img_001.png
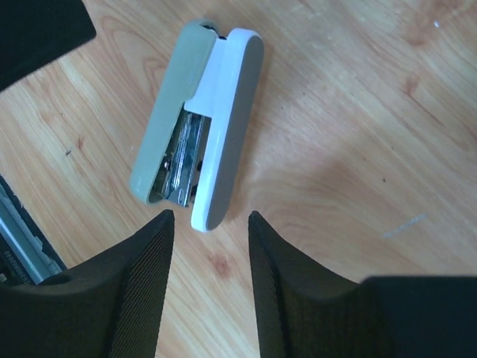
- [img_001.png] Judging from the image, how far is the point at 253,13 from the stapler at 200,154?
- 79 mm or so.
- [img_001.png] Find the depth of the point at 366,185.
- Roughly 170 mm.
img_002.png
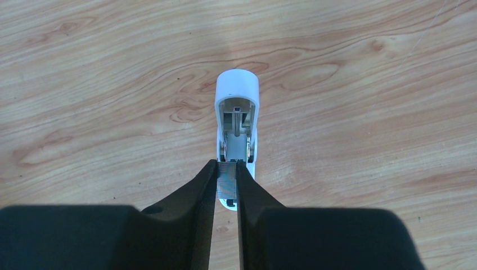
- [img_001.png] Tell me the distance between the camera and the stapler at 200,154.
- About 179 mm.
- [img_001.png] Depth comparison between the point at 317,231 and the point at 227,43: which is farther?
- I'd go with the point at 317,231.
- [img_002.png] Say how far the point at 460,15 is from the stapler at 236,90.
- Estimated: 182 mm.
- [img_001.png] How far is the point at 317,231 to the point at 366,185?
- 36 mm or so.
